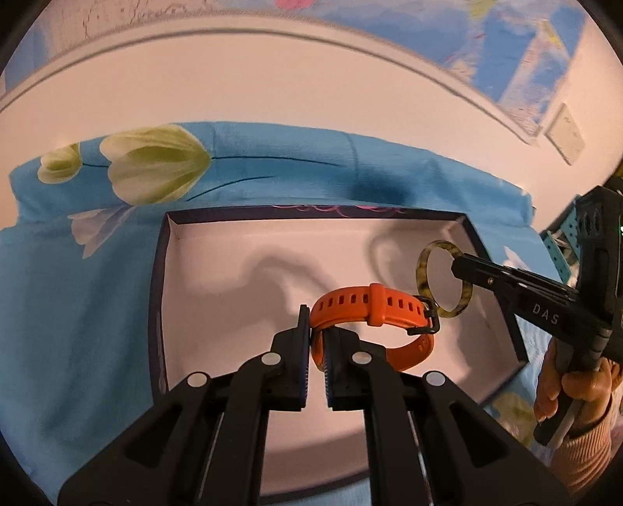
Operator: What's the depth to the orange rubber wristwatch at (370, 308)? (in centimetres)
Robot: around 9.1cm
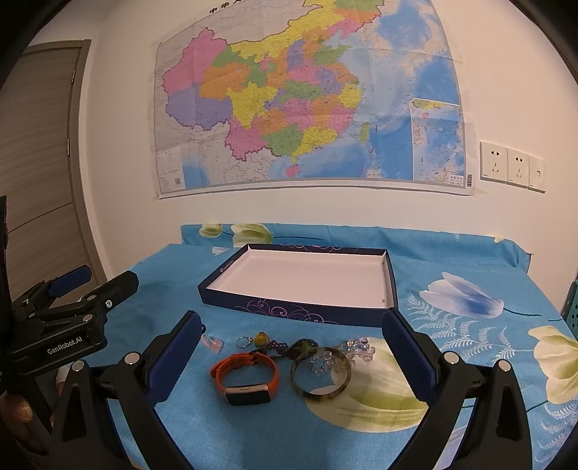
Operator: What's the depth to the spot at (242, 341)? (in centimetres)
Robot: around 26.2cm
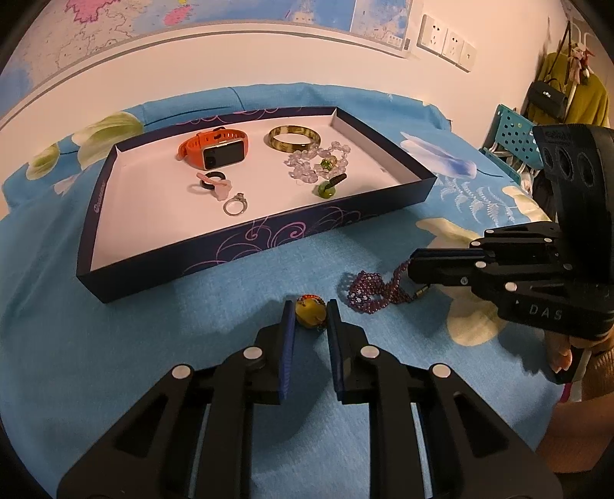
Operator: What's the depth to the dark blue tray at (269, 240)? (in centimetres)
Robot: around 14.9cm
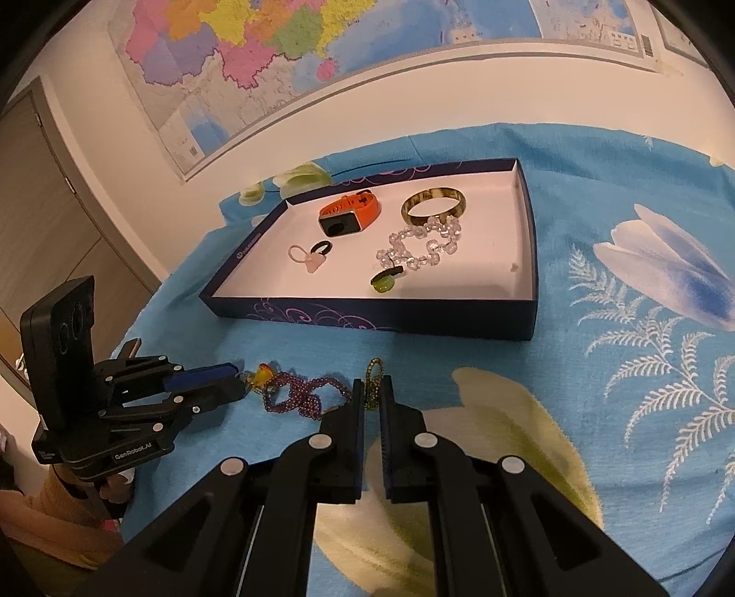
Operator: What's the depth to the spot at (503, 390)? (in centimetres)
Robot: around 12.4cm
